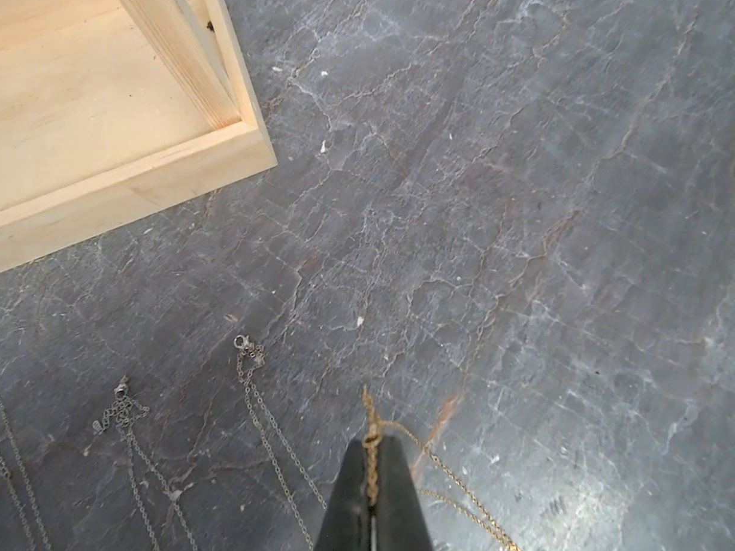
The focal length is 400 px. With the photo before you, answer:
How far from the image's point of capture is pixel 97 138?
0.749 feet

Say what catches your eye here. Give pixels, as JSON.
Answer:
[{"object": "thin gold chain necklace", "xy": [369, 415]}]

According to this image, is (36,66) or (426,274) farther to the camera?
(36,66)

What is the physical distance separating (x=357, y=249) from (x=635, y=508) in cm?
16.4

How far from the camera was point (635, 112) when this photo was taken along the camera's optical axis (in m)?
0.222

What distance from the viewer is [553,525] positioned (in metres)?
0.182

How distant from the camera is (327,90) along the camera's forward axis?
0.763 feet

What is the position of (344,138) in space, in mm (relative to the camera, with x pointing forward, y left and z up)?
(225, 13, 75)

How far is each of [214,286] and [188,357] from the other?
3.5 centimetres

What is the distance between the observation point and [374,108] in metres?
0.229

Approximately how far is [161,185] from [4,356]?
114mm

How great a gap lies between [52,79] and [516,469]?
0.330 meters

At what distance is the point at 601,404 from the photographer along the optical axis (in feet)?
0.626

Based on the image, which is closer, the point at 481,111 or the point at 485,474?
the point at 485,474

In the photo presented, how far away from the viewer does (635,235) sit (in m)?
0.207

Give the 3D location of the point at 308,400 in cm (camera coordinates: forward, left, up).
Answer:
(19.6, 2.8, -5.5)

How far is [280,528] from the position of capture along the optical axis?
0.186 m

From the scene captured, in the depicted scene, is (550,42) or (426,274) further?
(550,42)
